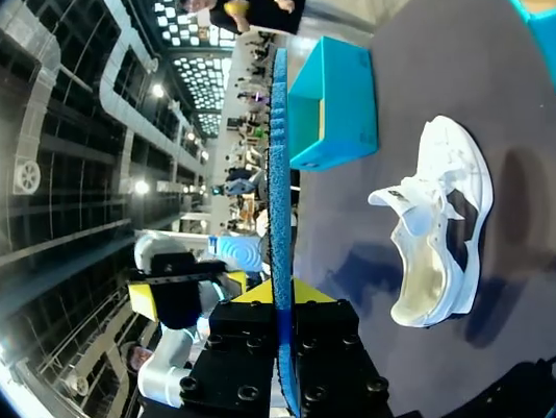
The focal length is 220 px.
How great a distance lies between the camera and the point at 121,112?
4.485 m

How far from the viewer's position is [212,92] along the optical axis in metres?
6.907

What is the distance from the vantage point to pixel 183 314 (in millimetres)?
246

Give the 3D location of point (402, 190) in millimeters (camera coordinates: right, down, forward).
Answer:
(134, -19, 208)

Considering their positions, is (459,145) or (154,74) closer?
(459,145)

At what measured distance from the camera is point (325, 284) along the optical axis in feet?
2.276

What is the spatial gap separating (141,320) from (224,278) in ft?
27.287

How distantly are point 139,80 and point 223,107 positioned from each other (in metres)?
3.151

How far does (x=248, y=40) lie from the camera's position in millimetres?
5569

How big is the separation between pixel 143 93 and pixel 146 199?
3595mm

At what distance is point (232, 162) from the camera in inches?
282.77

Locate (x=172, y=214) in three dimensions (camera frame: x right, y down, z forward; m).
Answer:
(-3.845, 0.220, 7.322)

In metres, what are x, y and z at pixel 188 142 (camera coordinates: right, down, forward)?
(-3.351, -2.457, 7.454)

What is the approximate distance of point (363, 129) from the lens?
1.434 ft

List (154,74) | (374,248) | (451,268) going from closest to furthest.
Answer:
(451,268) → (374,248) → (154,74)

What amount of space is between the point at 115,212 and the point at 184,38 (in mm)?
5904

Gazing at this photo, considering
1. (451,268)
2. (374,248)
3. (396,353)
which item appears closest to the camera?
(451,268)

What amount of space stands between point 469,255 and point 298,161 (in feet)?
1.694

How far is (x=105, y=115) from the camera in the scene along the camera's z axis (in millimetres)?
3933

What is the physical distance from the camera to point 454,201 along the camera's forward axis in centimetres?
19.7

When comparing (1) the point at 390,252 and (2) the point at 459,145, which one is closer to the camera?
(2) the point at 459,145

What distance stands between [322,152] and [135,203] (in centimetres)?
735.5

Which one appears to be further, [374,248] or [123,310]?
[123,310]
